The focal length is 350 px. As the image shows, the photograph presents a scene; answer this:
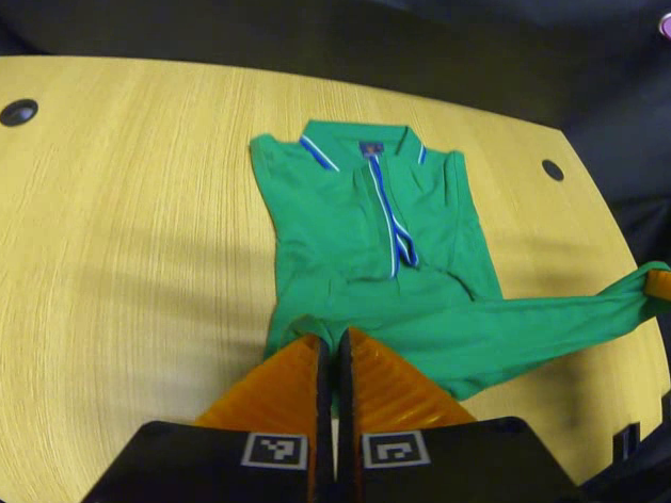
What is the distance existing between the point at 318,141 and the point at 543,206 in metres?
0.284

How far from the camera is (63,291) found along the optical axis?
0.641ft

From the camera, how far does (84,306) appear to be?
7.78 inches

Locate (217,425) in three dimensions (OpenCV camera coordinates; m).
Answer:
(-0.032, 0.056, 0.080)

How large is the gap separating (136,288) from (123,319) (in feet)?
0.091

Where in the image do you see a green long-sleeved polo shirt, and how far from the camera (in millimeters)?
[360,245], 263 millimeters

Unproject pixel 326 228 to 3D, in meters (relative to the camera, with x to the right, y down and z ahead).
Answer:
(-0.007, -0.020, 0.266)

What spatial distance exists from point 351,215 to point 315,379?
18.7 cm

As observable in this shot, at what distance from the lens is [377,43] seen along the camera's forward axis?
28.8cm

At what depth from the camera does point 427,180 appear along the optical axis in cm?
31.3

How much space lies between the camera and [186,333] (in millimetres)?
214

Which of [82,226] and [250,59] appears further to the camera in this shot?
[250,59]

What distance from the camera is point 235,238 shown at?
0.250 m

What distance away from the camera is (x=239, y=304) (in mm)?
232

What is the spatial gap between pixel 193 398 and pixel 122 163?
21.9cm

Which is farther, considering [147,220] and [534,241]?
[534,241]

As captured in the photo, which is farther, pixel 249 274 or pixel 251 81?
pixel 251 81

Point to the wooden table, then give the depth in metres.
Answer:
[92, 245], 0.214 metres

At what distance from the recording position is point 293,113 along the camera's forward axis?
313 millimetres
